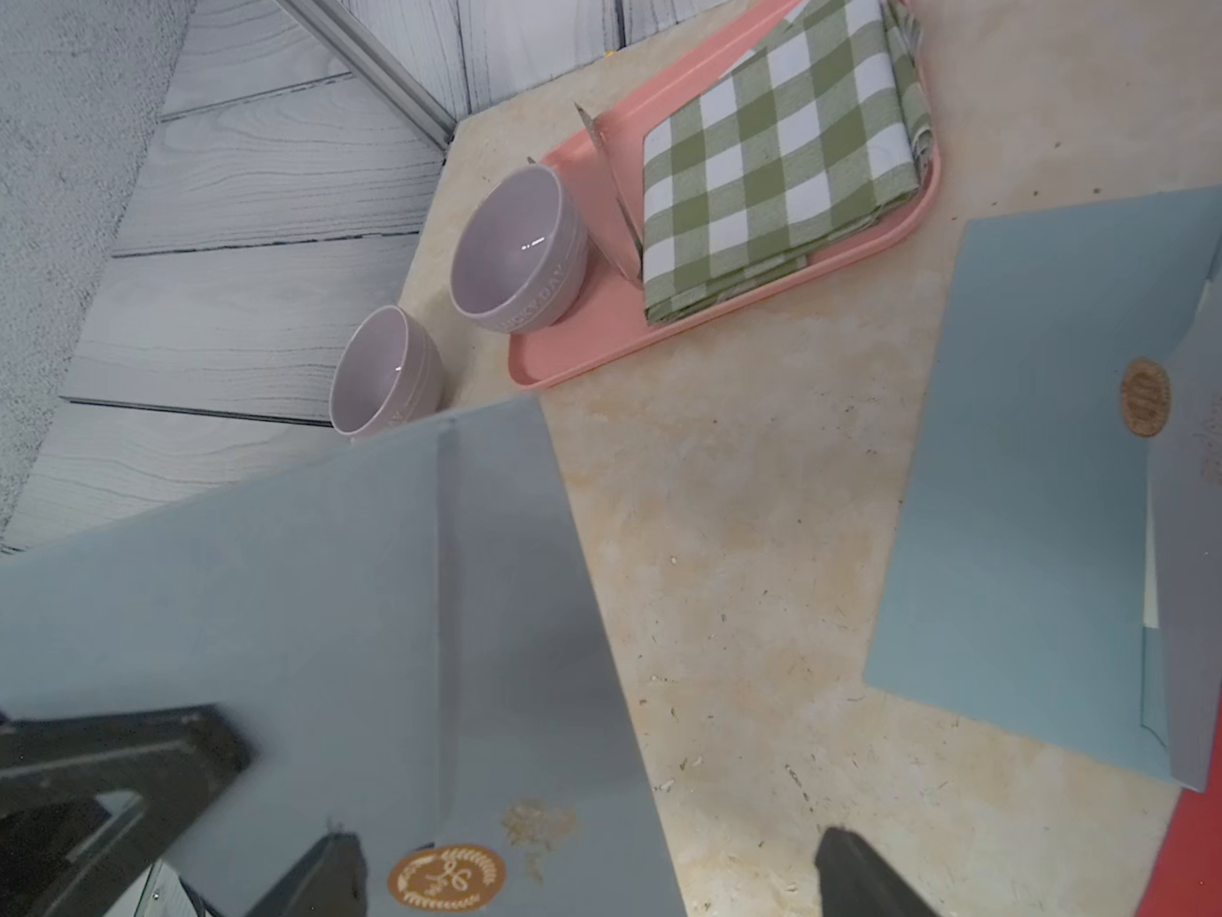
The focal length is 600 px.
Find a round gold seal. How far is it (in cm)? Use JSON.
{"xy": [446, 875], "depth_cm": 14.1}
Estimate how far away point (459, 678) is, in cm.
10.9
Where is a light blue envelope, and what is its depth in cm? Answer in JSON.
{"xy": [1041, 493], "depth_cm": 24.9}
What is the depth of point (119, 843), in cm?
10.8
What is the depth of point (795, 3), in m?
0.395
